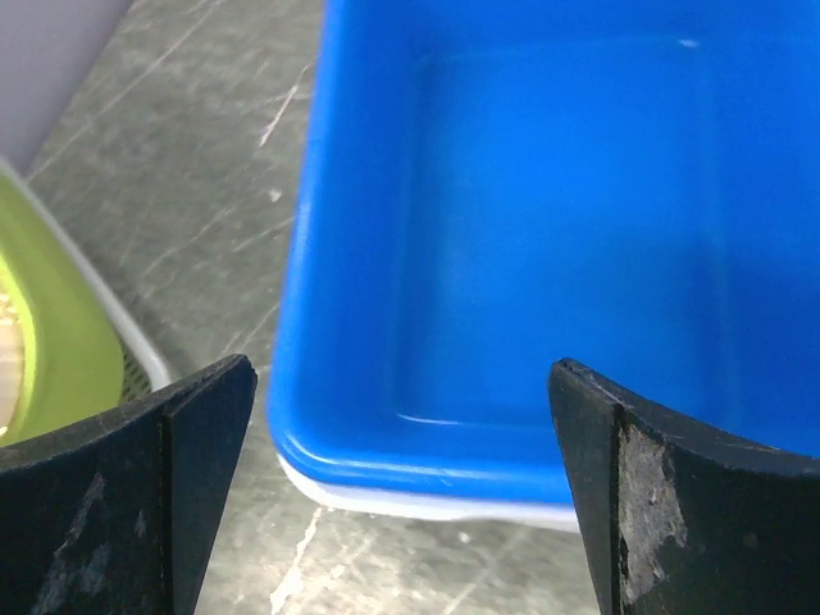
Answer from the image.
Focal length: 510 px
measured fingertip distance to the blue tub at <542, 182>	30.0 cm
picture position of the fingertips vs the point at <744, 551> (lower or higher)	higher
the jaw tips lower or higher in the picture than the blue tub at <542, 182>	lower
